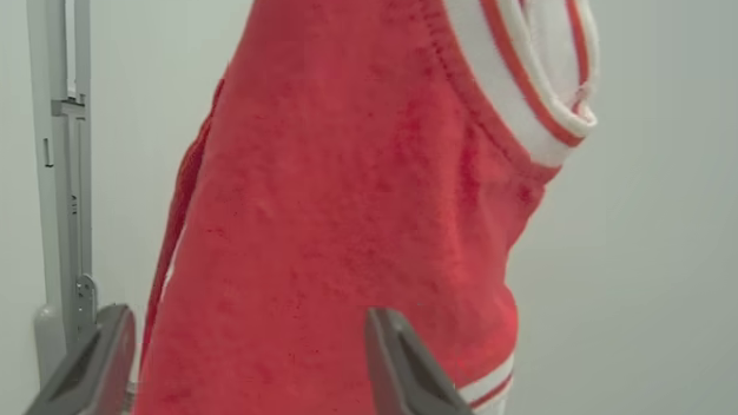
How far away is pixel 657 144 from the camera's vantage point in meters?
0.577

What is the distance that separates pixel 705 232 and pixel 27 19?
0.698m

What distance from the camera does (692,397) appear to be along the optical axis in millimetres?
609

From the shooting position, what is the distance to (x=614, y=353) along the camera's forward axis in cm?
62.1

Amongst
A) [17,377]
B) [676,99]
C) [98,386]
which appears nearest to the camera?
[98,386]

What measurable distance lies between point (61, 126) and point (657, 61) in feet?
2.162

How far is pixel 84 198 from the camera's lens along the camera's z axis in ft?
2.522

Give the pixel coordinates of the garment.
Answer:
[347, 205]

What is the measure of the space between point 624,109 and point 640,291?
0.170m

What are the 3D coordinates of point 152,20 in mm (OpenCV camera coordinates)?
(-254, -224, 677)

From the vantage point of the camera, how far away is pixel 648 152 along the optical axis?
0.580 m

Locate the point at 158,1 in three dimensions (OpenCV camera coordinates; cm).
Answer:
(-24.2, -24.2, 66.8)

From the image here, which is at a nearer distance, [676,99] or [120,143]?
[676,99]

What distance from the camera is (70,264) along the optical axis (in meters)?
0.790

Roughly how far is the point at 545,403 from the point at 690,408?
4.95 inches

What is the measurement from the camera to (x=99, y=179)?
754mm

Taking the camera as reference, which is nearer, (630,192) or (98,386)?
(98,386)

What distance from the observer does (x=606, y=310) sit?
61.5cm
